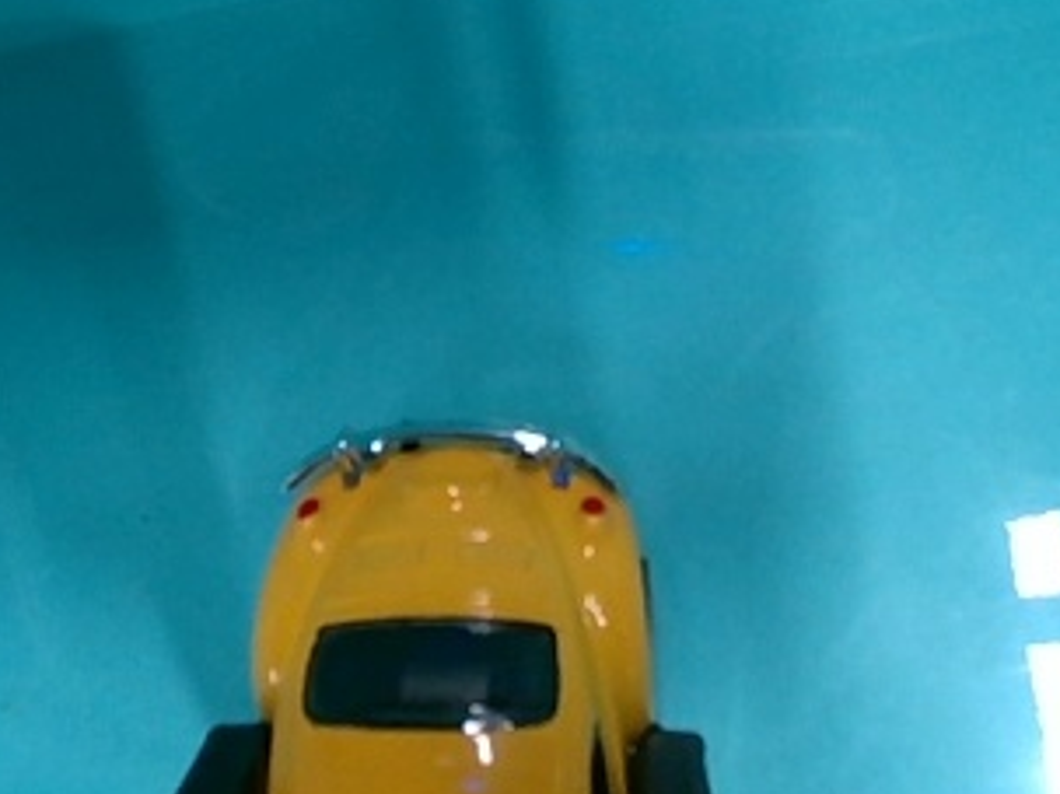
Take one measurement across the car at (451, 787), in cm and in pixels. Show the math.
Real size ≈ 3.7 cm
Endpoints: (266, 791), (626, 784)
Apparent size = √((626 - 266)² + (791 - 784)²) = 360 px
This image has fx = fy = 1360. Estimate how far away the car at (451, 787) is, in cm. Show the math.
Depth = focal length · real size / apparent size = 1360 · 3.7 / 360 = 14.0 cm
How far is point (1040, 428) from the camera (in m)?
0.16
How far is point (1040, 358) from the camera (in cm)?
16.2
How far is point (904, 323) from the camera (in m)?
0.16
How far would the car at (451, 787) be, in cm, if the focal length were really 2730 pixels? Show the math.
Depth = focal length · real size / apparent size = 2730 · 3.7 / 360 = 28.1 cm
